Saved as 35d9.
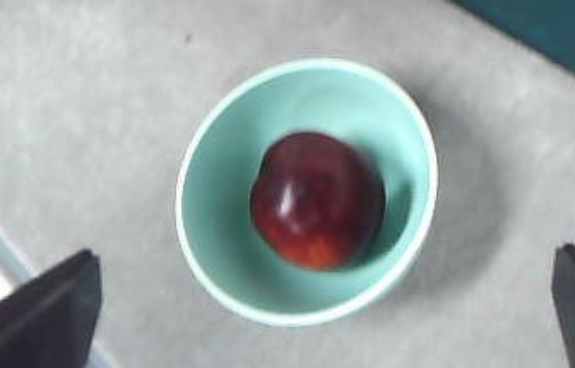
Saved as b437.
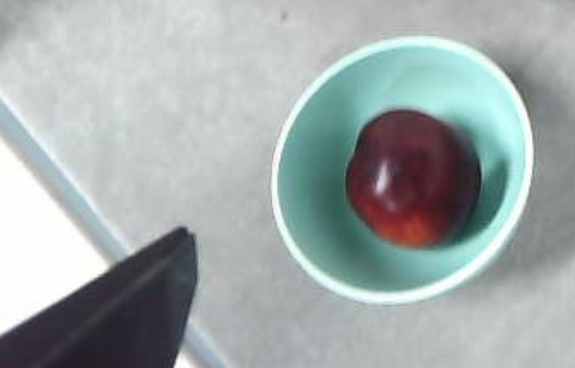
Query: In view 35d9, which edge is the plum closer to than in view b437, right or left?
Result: left
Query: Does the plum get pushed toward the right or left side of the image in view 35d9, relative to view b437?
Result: left
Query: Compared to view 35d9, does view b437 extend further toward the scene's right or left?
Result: left
